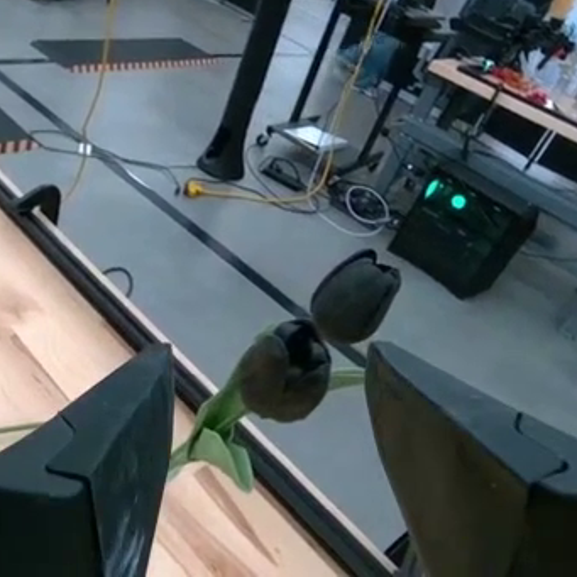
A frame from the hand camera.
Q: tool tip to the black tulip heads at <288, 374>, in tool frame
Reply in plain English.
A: 1.3 cm to the right, 4.3 cm down and 7.0 cm forward.
